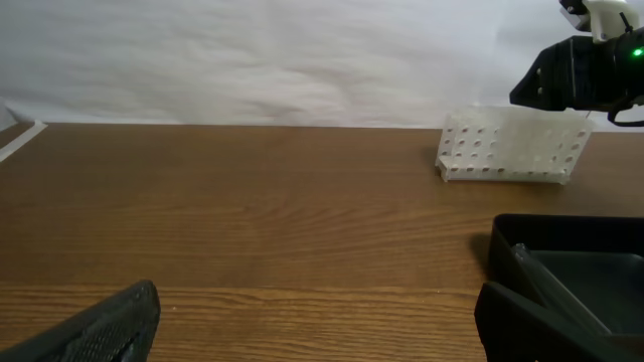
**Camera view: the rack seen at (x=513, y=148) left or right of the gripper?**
right

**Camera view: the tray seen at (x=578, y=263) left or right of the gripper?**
right

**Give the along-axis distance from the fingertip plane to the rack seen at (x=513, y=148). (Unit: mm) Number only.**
363

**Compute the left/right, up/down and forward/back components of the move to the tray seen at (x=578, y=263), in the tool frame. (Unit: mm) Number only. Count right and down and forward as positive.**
(254, 146, 202)

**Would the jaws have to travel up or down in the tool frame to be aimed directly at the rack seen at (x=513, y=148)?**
down

